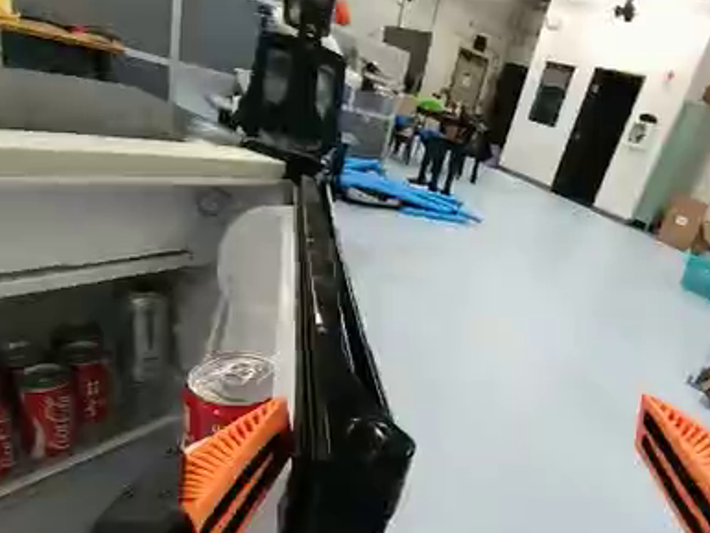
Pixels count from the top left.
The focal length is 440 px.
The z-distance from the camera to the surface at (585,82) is 631 centimeters.
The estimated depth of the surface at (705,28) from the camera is 485 centimeters.
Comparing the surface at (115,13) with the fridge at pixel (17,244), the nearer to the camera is the fridge at pixel (17,244).
